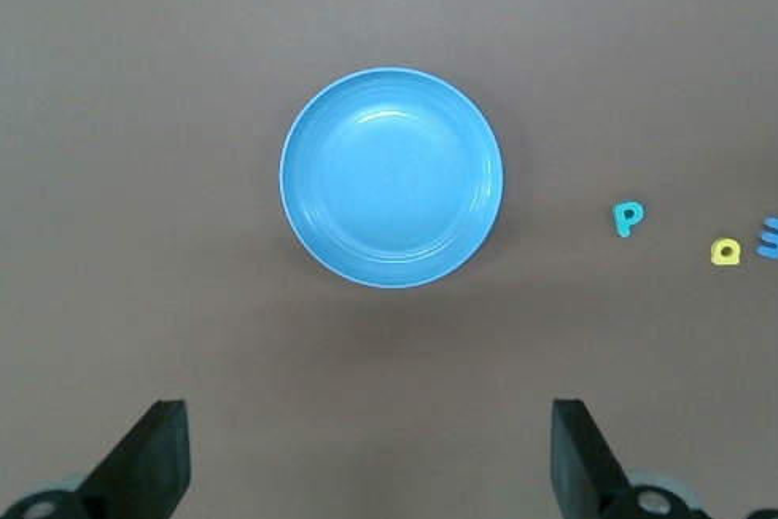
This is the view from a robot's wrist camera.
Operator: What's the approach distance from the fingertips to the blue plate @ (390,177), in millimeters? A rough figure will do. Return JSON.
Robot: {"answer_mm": 404}
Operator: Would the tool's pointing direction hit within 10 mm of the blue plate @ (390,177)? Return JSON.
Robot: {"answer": false}
